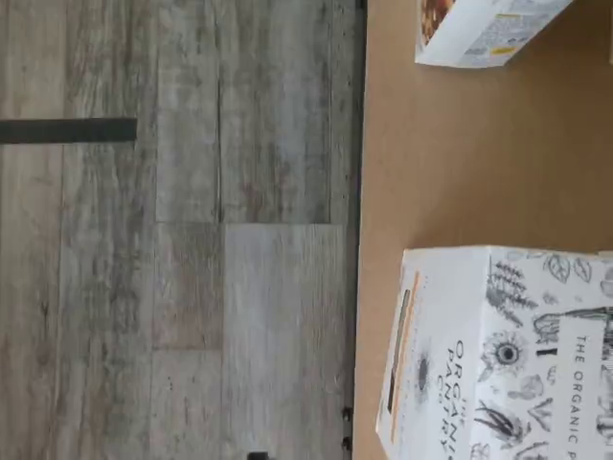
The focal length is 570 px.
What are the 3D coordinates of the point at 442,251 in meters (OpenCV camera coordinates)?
(0.058, 0.005, 0.261)

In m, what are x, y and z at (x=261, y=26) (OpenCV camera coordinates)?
(-0.042, -0.167, 0.453)

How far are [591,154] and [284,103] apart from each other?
8.73 inches

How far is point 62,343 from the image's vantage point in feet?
1.453

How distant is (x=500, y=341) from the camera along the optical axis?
191mm

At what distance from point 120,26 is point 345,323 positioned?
0.948 feet

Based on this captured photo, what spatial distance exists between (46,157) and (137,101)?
8.2 cm

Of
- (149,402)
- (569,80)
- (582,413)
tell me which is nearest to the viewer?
(582,413)

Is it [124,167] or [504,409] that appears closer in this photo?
[504,409]

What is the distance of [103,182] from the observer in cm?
44.7

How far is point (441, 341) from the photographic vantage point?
0.774 ft

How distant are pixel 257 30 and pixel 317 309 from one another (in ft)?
0.729

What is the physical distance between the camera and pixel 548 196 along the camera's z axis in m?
0.377

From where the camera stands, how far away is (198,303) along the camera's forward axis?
0.445 meters

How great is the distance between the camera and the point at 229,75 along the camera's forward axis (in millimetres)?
451

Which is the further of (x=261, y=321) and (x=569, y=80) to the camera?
(x=261, y=321)

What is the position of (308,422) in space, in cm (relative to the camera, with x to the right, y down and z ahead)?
(-0.4, 13.9, 44.6)

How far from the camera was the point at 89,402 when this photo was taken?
44.2 centimetres

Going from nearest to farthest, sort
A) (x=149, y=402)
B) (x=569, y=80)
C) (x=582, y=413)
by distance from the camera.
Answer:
(x=582, y=413), (x=569, y=80), (x=149, y=402)

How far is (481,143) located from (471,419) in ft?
0.745

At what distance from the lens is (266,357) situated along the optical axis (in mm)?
446

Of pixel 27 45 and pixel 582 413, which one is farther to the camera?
pixel 27 45

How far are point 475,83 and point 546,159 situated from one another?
0.221 ft
